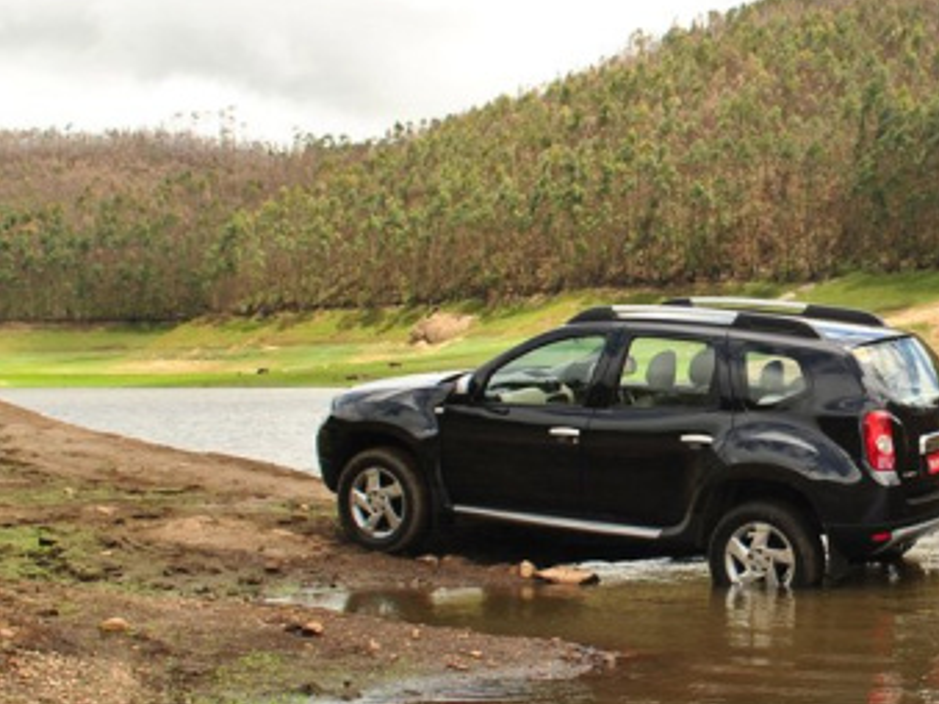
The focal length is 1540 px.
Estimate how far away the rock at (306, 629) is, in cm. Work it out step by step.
Opposite edges: (283, 628), (324, 628)
Actual size ~ 23.0 cm
Size in the image = 324 - 283 = 41 px
Depth = focal length * actual size / size in the image = 1540 * 23.0 / 41 = 863.9 cm
